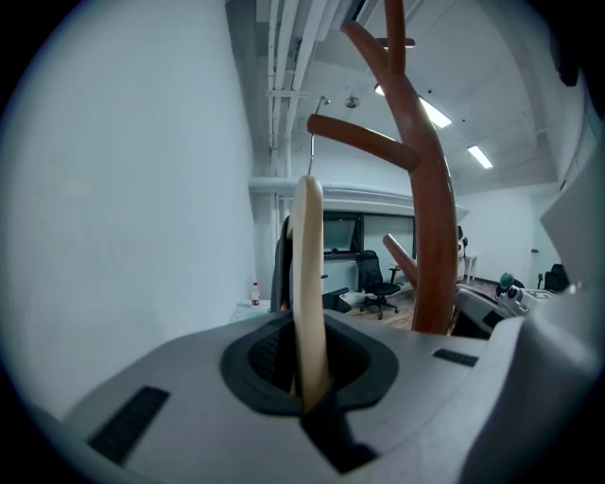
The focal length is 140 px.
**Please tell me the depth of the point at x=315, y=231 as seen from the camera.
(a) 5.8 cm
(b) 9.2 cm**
b

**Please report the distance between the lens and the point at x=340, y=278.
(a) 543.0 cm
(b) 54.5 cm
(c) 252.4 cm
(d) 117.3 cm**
c

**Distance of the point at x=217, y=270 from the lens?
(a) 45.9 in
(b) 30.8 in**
b

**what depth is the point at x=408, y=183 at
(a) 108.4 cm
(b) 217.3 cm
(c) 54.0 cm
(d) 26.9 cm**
b

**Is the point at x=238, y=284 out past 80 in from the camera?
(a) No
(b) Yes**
a

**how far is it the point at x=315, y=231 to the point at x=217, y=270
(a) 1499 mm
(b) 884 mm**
b

